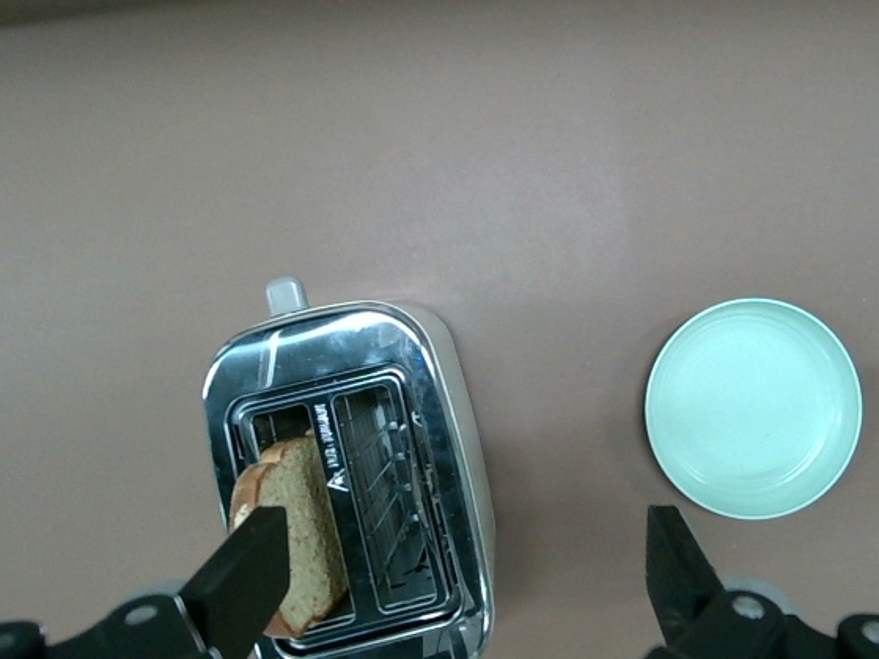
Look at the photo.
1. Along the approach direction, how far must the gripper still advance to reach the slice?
19.8 centimetres along the approach axis.
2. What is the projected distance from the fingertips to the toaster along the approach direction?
I'd say 21.7 centimetres.
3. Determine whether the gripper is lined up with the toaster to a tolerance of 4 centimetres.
No
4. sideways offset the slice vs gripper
It comes to 12.5 centimetres left.
